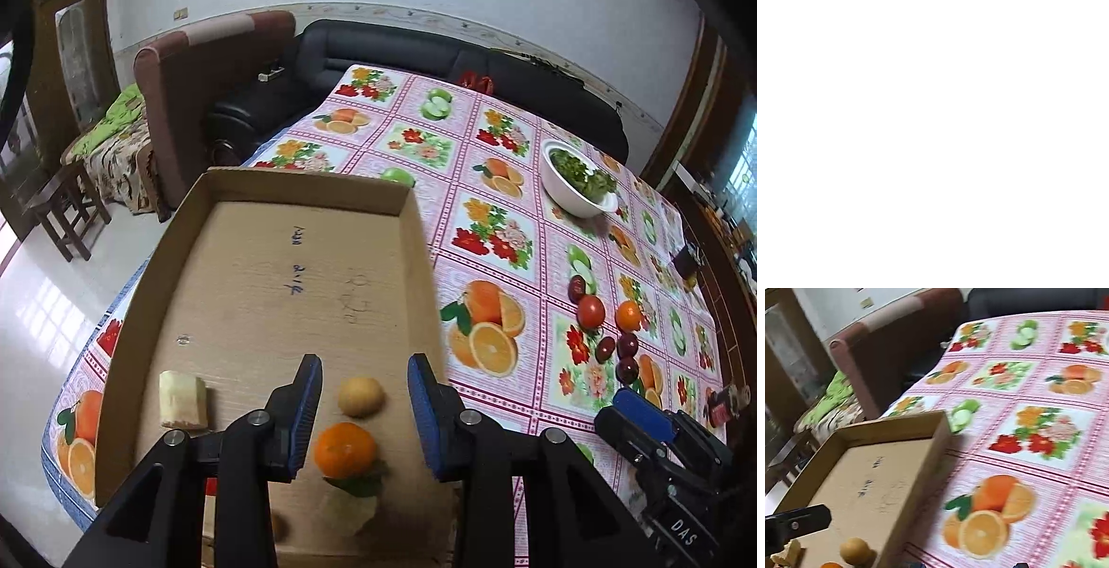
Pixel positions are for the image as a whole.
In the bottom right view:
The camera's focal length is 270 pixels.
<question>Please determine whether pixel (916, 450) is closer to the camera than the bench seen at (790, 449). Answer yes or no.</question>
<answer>yes</answer>
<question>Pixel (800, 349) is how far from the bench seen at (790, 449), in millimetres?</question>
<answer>about 1750 mm</answer>
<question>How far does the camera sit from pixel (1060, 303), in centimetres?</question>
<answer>about 122.5 cm</answer>
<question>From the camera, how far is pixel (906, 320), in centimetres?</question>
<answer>about 148.0 cm</answer>
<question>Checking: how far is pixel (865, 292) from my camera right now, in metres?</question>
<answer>about 2.341 m</answer>
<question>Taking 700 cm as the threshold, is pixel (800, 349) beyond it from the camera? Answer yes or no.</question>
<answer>no</answer>
